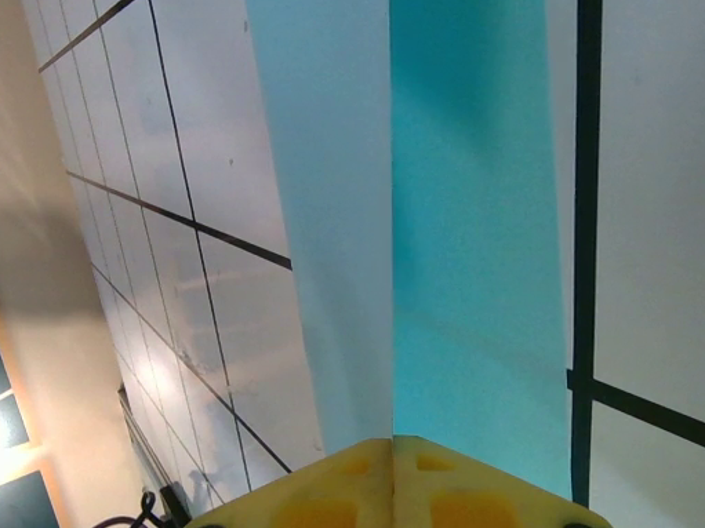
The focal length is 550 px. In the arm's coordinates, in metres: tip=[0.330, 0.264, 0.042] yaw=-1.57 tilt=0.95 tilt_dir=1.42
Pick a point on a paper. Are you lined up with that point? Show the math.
Paper: pixel (469, 178)
Going straight down, the gripper lands at: (507, 407)
Error right in the picture ~ -0.011 m
Error up in the picture ~ 0.044 m
Picture right, in the arm's axes = (cos(yaw), sin(yaw)) = (cos(-1.57), sin(-1.57)) = (0.001, -1.000)
Picture up, in the arm's axes = (-sin(yaw), cos(yaw)) = (1.000, 0.001)
Move = error right * picture right + error up * picture up = -0.011 * (0.001, -1.000) + 0.044 * (1.000, 0.001) = (0.044, 0.011) m
Goal = tip + move = (0.330, 0.264) + (0.044, 0.011) = (0.374, 0.275) m
Length of the move = sqrt(0.044**2 + 0.011**2) = 0.045 m
Lined up (within 0.02 m)? 0.045 >= 0.02, so no
